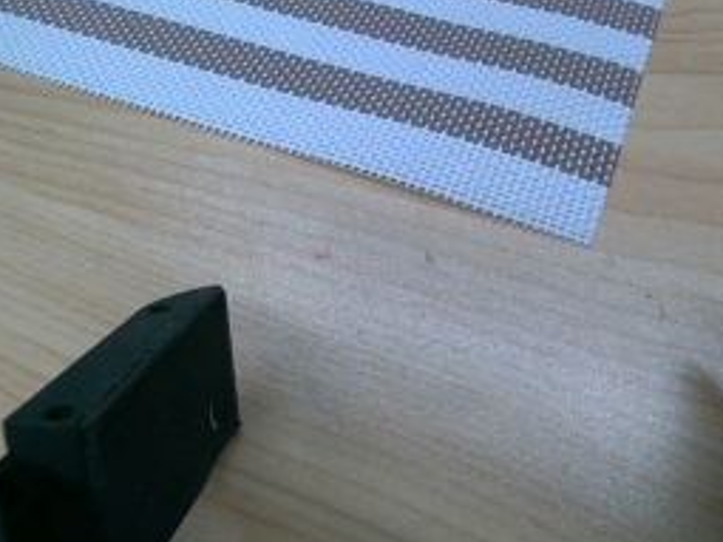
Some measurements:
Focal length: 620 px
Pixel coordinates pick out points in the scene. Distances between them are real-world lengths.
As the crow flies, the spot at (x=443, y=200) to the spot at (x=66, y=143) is 80 millimeters.
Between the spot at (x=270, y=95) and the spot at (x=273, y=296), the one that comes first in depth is the spot at (x=273, y=296).
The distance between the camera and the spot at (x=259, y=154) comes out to 131 millimeters.
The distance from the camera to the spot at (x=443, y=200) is 121 millimeters.
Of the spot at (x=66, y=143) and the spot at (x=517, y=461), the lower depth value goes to the spot at (x=517, y=461).
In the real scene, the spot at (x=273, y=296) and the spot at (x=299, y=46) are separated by 64 millimeters, point to point.
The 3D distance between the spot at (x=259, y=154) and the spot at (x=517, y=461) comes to 79 millimeters.
